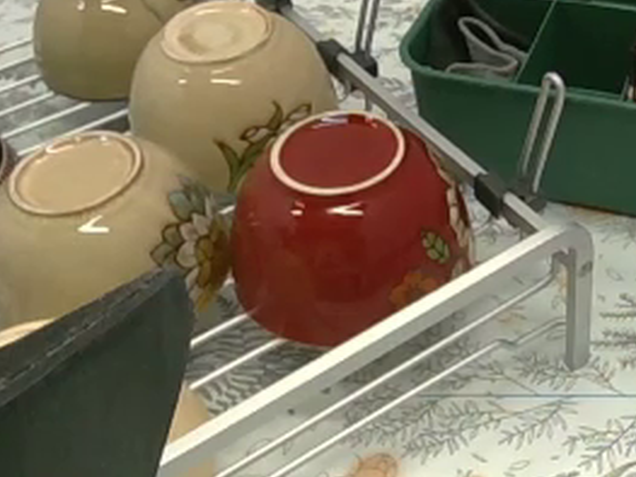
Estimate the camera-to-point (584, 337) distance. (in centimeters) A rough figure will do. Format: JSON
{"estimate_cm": 44}
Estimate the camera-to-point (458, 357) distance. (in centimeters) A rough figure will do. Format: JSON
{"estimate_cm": 46}
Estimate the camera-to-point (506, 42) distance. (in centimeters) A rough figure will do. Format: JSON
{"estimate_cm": 54}
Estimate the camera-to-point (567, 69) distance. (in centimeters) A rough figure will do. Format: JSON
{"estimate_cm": 58}
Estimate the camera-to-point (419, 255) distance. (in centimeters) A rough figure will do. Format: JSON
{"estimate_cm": 40}
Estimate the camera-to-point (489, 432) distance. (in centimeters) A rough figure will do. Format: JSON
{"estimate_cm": 43}
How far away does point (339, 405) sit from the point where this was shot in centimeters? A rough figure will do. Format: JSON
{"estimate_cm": 42}
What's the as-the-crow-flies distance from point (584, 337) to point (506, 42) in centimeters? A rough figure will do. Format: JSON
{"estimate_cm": 19}
